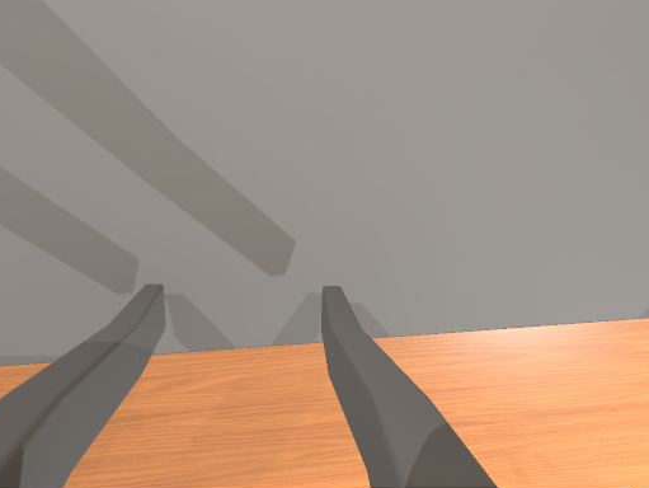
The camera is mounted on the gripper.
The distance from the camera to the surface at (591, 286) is 6.0 inches.
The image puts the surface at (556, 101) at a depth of 4.8 inches.
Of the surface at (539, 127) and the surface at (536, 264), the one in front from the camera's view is the surface at (539, 127).
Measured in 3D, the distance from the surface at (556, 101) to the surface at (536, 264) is 1.9 inches.
